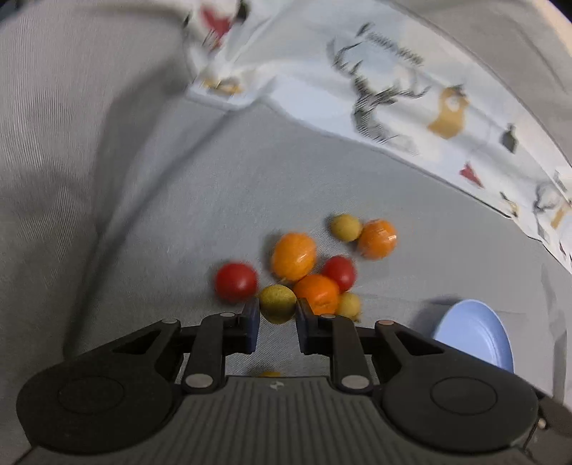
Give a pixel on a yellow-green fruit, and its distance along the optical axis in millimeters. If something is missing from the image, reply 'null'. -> (277, 300), 144 mm
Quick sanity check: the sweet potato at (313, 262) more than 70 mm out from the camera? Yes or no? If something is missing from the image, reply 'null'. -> null
